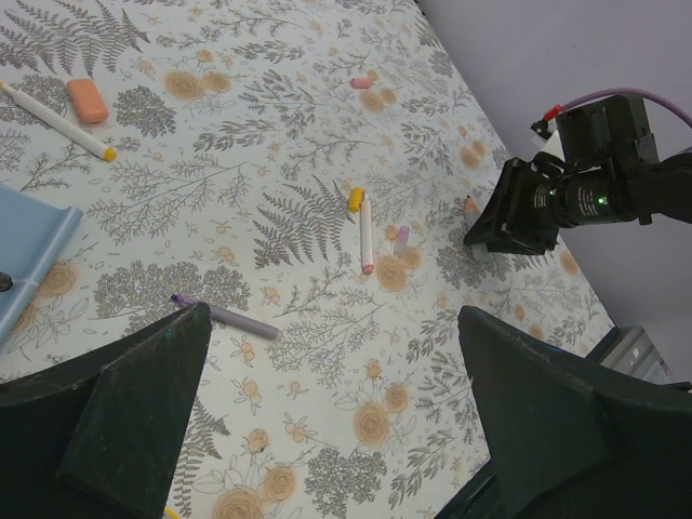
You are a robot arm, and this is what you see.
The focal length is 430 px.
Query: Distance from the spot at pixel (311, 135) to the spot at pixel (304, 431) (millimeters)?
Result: 343 millimeters.
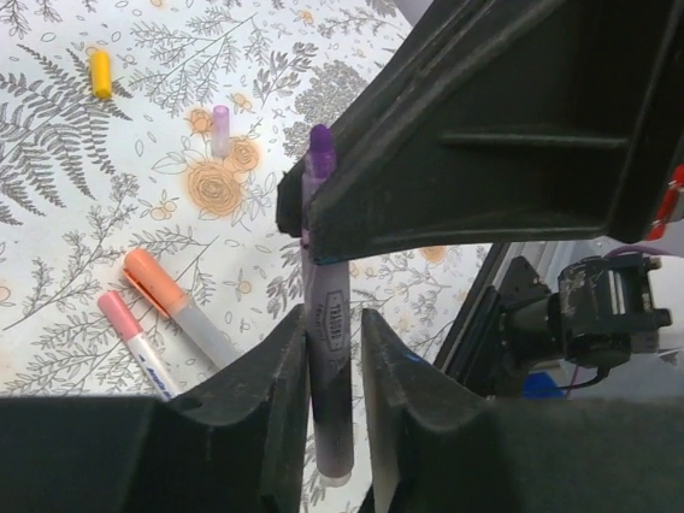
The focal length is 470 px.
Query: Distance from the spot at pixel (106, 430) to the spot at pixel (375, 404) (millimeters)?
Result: 48 millimeters.
